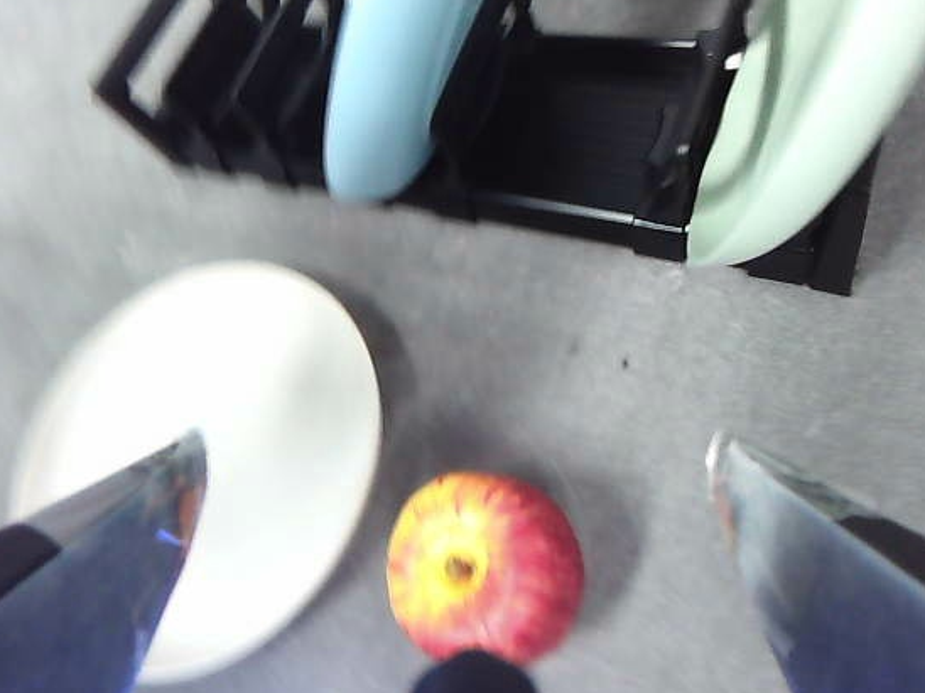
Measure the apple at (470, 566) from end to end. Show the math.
Real size ~ 6.9 cm
Edge pixels: (389, 561), (583, 573)
Apparent size = sqrt((583 - 389)**2 + (573 - 561)**2) = 194 px
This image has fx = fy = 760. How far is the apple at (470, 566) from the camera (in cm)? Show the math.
Depth = focal length * real size / apparent size = 760 * 6.9 / 194 = 27.0 cm
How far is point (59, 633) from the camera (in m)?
0.090
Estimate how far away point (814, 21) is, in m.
0.319
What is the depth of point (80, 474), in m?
0.401
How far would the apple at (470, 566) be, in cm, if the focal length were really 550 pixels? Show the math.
Depth = focal length * real size / apparent size = 550 * 6.9 / 194 = 19.6 cm
